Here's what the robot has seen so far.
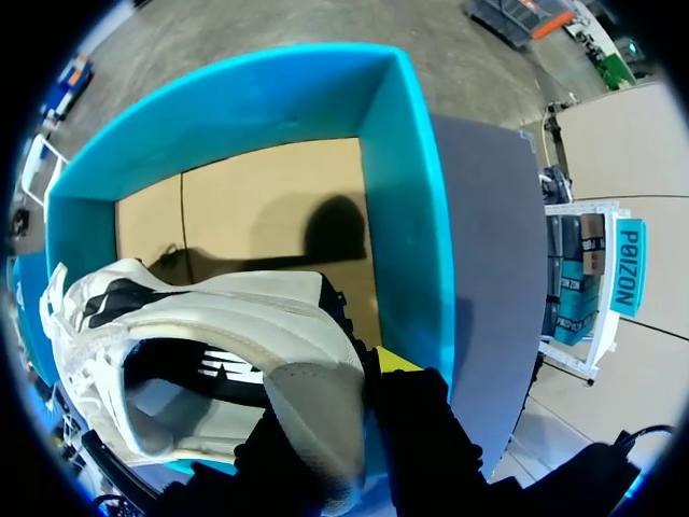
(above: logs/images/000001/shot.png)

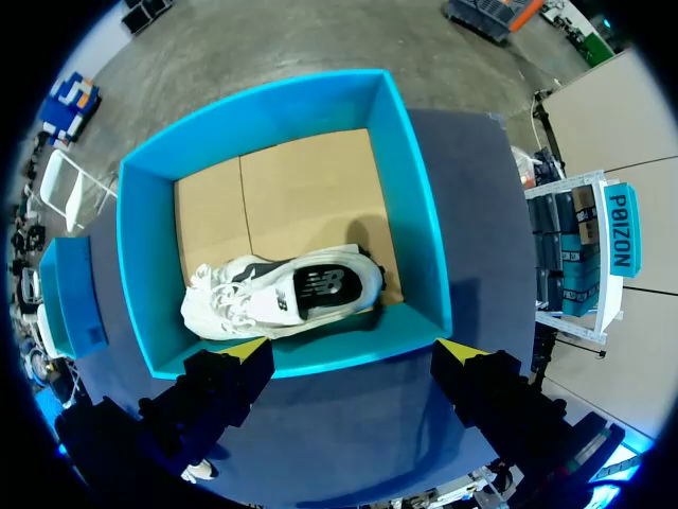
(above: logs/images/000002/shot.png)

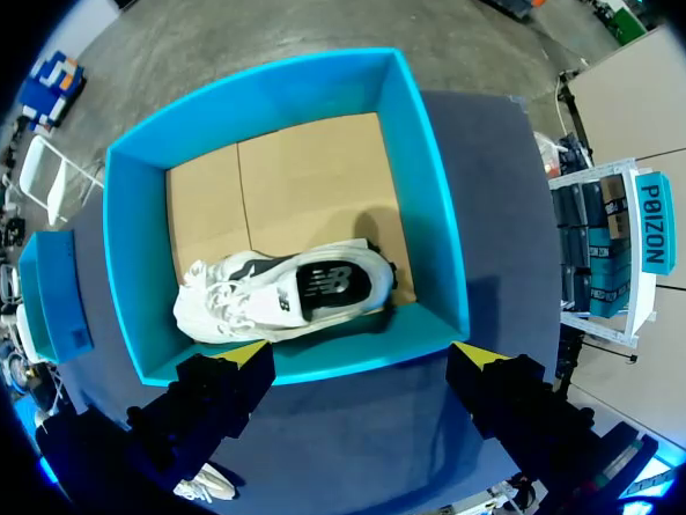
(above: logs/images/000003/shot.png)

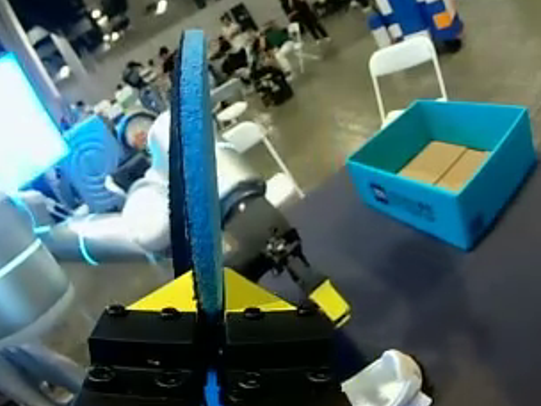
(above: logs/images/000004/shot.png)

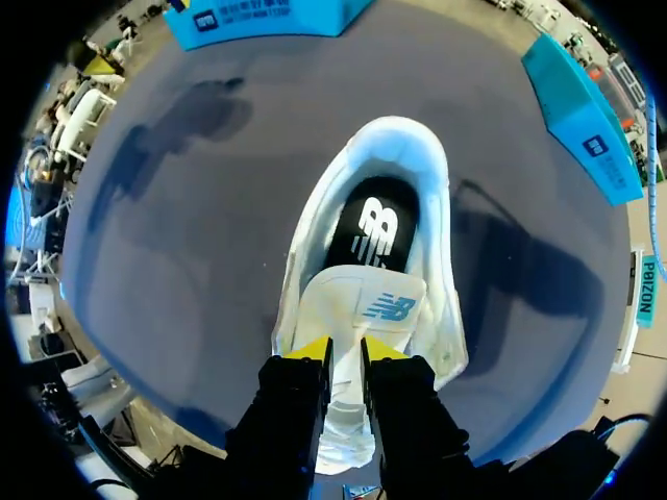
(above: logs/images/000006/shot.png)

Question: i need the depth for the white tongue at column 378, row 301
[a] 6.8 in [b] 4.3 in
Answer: b

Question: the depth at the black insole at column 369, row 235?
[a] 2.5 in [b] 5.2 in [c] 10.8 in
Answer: b

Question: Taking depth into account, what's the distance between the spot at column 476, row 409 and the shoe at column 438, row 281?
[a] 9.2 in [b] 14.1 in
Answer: a

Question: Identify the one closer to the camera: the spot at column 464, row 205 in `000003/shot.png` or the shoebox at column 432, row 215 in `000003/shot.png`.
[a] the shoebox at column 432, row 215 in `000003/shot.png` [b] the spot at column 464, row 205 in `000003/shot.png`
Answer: a

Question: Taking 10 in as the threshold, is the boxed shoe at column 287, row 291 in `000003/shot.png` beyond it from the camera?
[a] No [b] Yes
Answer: a

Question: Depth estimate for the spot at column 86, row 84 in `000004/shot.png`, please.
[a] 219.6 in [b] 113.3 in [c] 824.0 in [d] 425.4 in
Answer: a

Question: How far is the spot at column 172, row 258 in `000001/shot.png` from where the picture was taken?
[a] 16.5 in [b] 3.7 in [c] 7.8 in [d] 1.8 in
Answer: c

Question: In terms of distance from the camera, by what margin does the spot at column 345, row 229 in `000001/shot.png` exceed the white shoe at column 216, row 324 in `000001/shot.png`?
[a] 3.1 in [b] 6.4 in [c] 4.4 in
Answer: b

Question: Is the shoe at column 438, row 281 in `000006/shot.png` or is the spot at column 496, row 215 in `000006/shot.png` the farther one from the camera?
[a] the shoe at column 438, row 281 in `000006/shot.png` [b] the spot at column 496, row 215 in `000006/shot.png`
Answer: b

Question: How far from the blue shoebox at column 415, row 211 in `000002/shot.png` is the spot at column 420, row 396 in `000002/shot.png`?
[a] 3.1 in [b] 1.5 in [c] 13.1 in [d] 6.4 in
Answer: c

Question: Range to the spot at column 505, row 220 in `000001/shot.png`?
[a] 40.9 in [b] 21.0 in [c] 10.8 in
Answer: c

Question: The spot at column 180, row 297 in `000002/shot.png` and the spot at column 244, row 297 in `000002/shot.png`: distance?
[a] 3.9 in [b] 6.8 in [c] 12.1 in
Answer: b

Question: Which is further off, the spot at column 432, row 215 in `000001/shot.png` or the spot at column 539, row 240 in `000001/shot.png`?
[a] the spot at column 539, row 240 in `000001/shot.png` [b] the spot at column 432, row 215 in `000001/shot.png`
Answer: a

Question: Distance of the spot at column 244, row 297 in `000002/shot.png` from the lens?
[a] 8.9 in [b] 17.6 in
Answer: a

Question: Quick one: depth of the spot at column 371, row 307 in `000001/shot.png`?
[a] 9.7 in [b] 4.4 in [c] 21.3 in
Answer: a

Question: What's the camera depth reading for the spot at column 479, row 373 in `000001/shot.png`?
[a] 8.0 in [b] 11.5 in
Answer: b

